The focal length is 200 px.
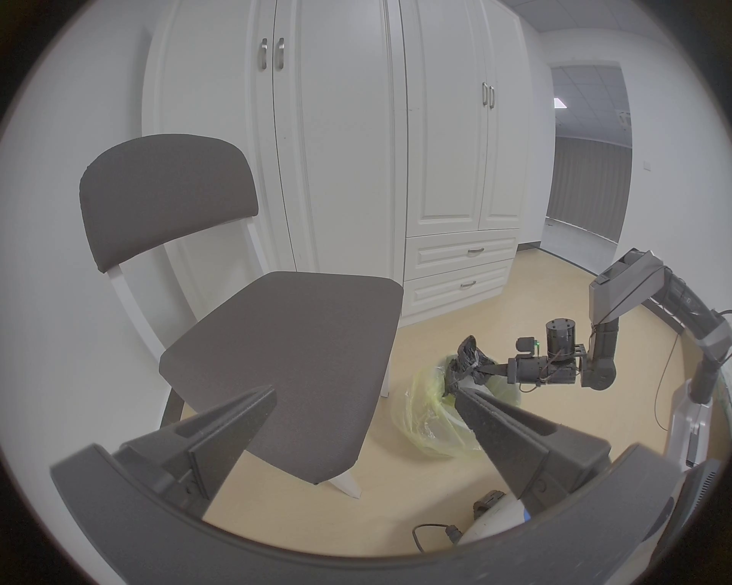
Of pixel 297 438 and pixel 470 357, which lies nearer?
pixel 297 438

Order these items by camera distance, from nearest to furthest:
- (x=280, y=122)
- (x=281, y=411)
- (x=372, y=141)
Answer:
(x=281, y=411) → (x=280, y=122) → (x=372, y=141)

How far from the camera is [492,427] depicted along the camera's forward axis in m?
0.061

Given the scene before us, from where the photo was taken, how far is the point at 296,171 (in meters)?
0.483

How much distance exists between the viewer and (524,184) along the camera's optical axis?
0.788 m

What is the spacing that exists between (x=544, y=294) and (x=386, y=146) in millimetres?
1467

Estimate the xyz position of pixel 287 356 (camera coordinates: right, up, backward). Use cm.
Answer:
(-10.5, -8.5, -24.9)

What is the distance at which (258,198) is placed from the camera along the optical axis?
47.9 centimetres

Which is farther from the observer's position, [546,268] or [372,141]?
[546,268]

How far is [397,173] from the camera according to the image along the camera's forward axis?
58.1cm

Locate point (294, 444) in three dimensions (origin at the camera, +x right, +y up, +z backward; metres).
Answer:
(-0.067, -0.144, -0.154)

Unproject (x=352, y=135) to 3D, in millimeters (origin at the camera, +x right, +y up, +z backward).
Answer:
(-39, 457, -480)

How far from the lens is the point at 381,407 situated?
60.5 centimetres

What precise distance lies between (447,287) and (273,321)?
0.818 meters

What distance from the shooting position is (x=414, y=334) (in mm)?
910

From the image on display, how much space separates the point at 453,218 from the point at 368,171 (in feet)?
1.328

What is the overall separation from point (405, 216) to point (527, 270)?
1.552 m

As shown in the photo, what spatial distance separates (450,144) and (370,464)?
3.512 feet

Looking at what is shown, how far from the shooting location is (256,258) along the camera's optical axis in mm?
492

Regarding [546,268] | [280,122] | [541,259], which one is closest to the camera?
[280,122]

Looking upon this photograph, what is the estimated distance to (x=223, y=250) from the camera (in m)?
0.501

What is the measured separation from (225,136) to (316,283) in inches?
18.60

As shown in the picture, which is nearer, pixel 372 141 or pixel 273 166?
pixel 273 166
